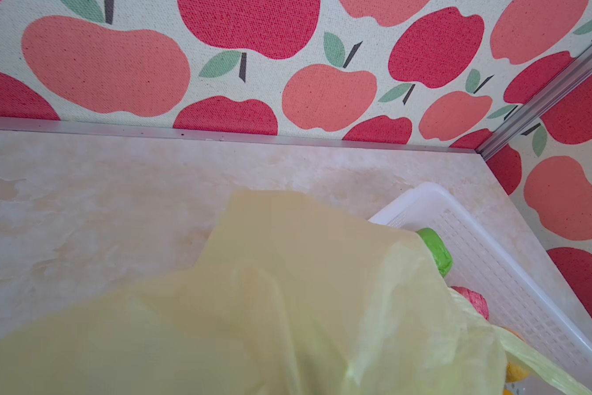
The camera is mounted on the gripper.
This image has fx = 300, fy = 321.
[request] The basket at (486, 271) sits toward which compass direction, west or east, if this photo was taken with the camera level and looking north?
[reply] east
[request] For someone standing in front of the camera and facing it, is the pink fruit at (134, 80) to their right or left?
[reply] right
